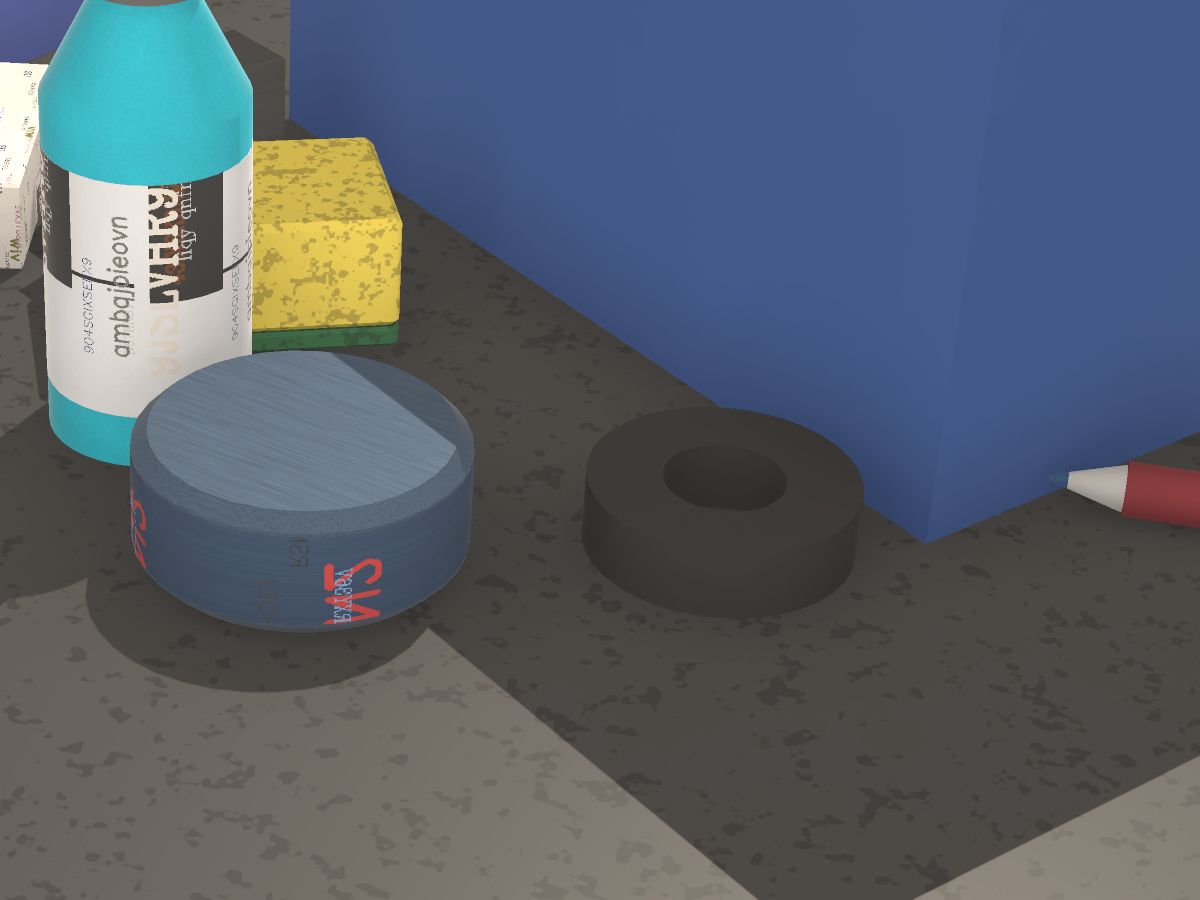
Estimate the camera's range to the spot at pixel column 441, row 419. ~74.5 cm.
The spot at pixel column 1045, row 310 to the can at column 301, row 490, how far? ~19.7 cm.
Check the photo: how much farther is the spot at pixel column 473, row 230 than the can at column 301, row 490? ~19.0 cm.
